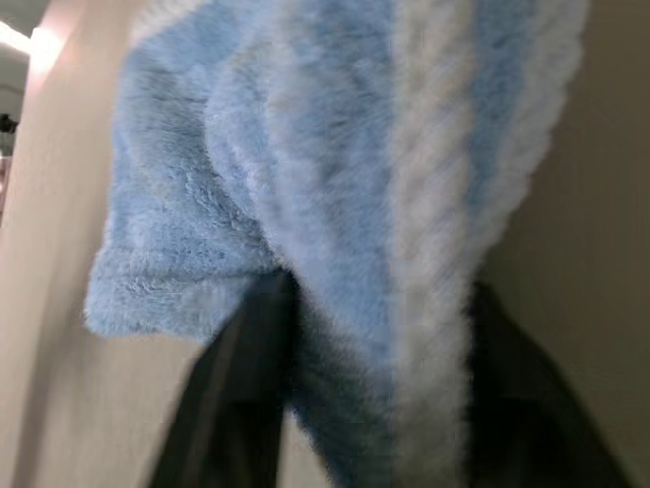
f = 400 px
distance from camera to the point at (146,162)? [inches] 4.2 inches, roughly.
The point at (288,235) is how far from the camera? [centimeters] The depth is 7.7 centimeters.
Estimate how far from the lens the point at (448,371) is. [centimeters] 6.0 centimeters or so.
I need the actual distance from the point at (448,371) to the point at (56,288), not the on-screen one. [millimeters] I get 330 millimeters.
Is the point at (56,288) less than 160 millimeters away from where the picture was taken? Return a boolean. false
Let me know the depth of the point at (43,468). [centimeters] Looks like 25.4 centimeters.
